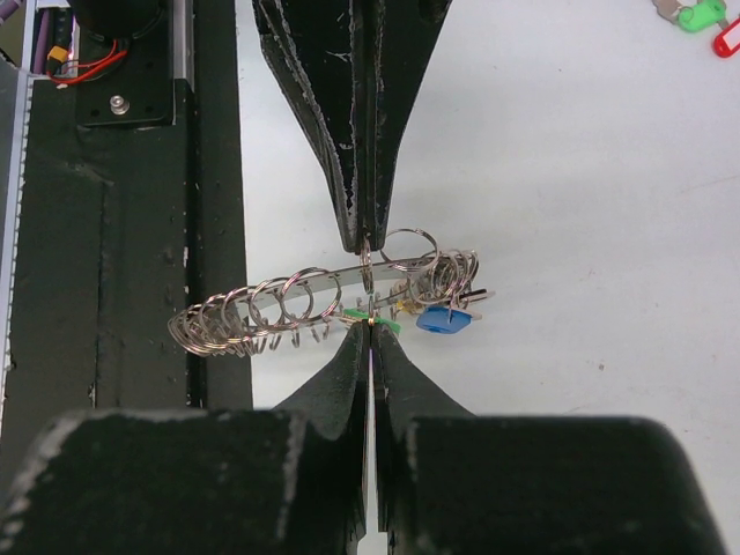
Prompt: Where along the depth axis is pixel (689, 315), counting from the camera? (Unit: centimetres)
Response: 33.5 cm

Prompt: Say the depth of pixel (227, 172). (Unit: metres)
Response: 0.357 m

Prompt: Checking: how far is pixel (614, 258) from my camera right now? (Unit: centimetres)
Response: 34.4 cm

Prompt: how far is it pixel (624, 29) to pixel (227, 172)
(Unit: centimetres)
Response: 37.0 cm

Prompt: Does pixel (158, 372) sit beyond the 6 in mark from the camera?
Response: Yes

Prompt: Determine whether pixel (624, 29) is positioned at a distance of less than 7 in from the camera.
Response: No

